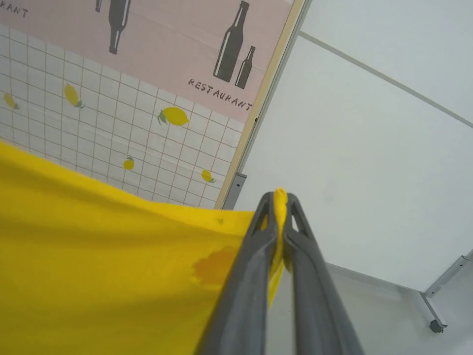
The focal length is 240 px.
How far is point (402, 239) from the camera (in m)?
1.11
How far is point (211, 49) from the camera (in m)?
0.61
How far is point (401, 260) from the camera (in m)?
1.17
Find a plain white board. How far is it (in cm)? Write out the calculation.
Pixel: (405, 184)
Edges: (335, 263), (422, 101)
Size in pixels = √((422 − 335)² + (263 − 101)²) = 184 px
Real size ≈ 78.6 cm
Distance from the camera = focal length × real size / size in pixels = 240 × 78.6 / 184 = 102.5 cm
